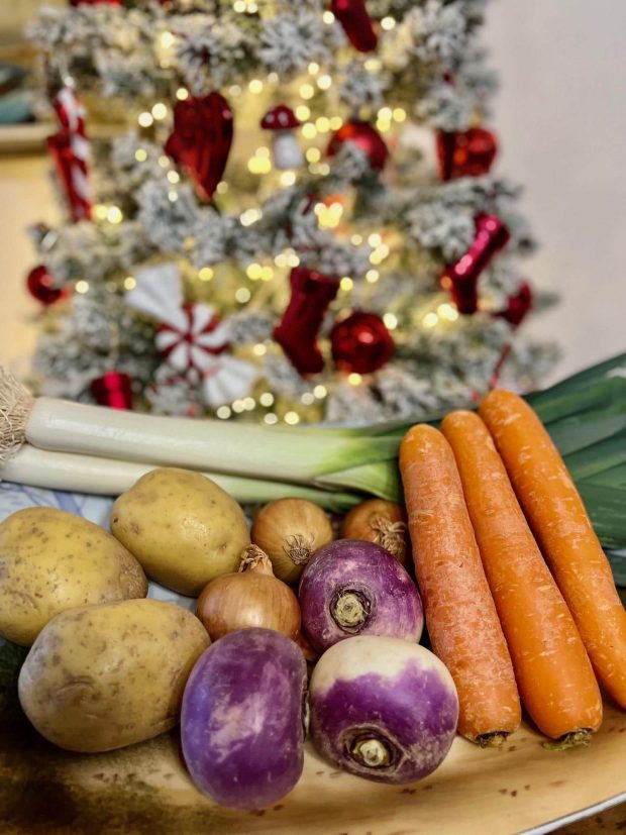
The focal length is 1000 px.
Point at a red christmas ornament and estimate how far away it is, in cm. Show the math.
Location: (72, 152)
Opposite edges: (65, 85), (79, 219)
Size in the image = √((79 − 65)² + (219 − 85)²) = 135 px
True size ≈ 11.2 cm
Distance = focal length × true size ÷ size in the image = 1000 × 11.2 ÷ 135 = 83.0 cm
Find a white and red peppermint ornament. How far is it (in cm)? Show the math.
Location: (191, 335)
Opposite edges: (139, 271), (240, 397)
Size in the image = √((240 − 139)² + (397 − 271)²) = 161 px
True size ≈ 13.5 cm
Distance = focal length × true size ÷ size in the image = 1000 × 13.5 ÷ 161 = 83.9 cm
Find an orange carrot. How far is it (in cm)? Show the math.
Location: (523, 591)
Opposite edges: (456, 412), (578, 739)
Size in the image = √((578 − 456)² + (739 − 412)²) = 349 px
True size ≈ 18.0 cm
Distance = focal length × true size ÷ size in the image = 1000 × 18.0 ÷ 349 = 51.6 cm
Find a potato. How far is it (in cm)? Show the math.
Location: (110, 672)
Opposite edges: (25, 713), (203, 628)
Size in the image = √((203 − 25)² + (713 − 628)²) = 197 px
True size ≈ 9.1 cm
Distance = focal length × true size ÷ size in the image = 1000 × 9.1 ÷ 197 = 46.2 cm
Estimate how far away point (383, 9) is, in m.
0.80
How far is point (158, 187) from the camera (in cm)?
78.4
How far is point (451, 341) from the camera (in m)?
0.88
